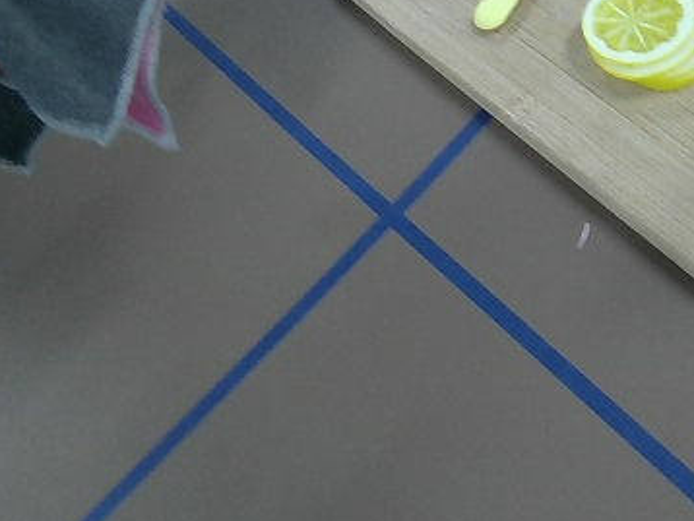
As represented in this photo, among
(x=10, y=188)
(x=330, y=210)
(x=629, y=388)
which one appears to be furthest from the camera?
(x=10, y=188)

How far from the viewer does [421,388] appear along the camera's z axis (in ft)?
1.52

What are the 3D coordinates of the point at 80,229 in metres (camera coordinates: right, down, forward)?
(-0.169, -0.021, 0.597)

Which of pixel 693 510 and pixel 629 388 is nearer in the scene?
pixel 693 510

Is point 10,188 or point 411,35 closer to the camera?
point 411,35

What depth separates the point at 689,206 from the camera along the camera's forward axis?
426 millimetres

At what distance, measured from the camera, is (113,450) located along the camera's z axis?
52.4 cm

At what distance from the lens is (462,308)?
47.2 cm

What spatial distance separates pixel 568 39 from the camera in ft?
1.61

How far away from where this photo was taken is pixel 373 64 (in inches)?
21.91

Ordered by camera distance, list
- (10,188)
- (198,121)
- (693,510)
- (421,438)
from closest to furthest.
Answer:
(693,510) < (421,438) < (198,121) < (10,188)

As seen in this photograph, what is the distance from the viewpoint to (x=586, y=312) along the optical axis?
443 millimetres

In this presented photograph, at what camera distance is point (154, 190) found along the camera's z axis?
58.6 centimetres

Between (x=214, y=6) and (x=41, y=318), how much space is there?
23.8 centimetres

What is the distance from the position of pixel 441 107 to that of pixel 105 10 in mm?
196

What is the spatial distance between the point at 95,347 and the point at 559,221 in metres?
0.28

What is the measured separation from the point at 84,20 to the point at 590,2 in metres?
0.26

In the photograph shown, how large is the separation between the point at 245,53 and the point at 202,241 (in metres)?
0.14

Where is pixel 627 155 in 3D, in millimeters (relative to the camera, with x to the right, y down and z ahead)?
(145, -54, 449)

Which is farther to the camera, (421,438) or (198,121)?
(198,121)

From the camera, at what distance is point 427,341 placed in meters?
0.47

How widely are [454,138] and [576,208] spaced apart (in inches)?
3.44

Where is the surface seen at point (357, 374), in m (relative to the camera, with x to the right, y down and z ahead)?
(0.006, 0.060, 0.482)
